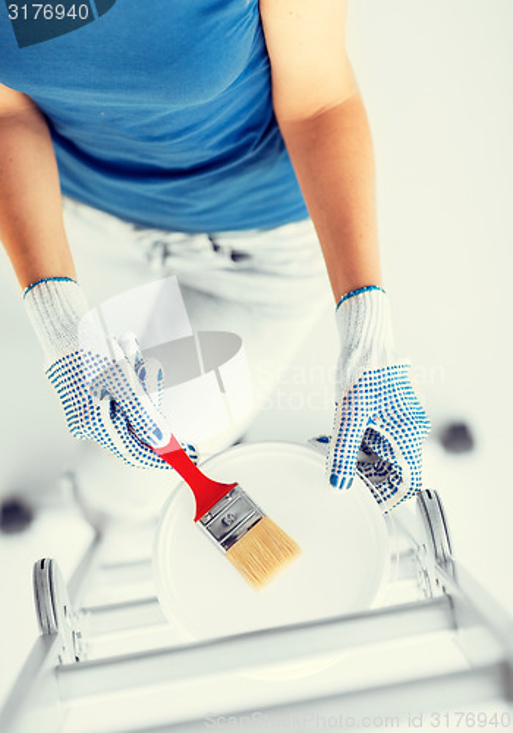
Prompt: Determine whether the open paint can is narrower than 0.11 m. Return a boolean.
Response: False

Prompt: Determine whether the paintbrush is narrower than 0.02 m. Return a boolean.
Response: False

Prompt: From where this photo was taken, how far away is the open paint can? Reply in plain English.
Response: The camera sees the open paint can at a depth of 0.786 m.

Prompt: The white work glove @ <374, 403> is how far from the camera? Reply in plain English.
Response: The white work glove @ <374, 403> appears at a camera distance of 0.893 m.

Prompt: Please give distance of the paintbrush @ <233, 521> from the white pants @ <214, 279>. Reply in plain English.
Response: A straight line from the paintbrush @ <233, 521> to the white pants @ <214, 279> would be 0.440 m long.

